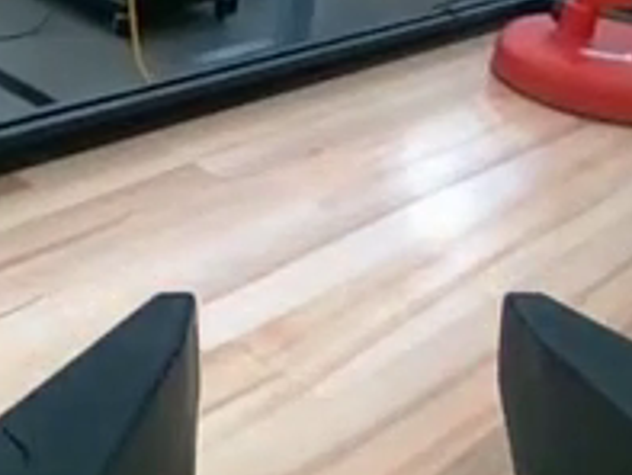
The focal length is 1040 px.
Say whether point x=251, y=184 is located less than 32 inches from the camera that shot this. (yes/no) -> Yes
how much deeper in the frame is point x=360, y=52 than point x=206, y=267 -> Point x=360, y=52 is more remote from the camera than point x=206, y=267 by 9.5 inches.
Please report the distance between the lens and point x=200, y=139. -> Judging by eye, point x=200, y=139 is 21.2 inches from the camera.
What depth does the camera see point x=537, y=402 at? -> The distance between the lens and point x=537, y=402 is 3.9 inches.
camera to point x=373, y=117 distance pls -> From the lens, point x=373, y=117 is about 23.5 inches away.
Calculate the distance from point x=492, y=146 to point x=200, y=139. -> The actual distance between point x=492, y=146 and point x=200, y=139 is close to 6.5 inches.
